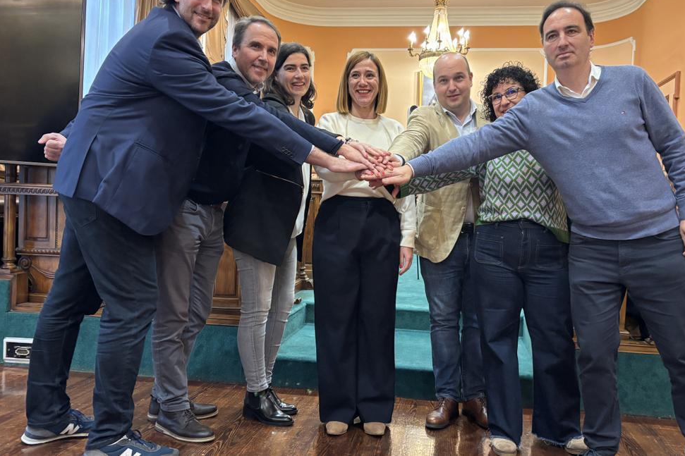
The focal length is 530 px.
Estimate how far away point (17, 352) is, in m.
2.64
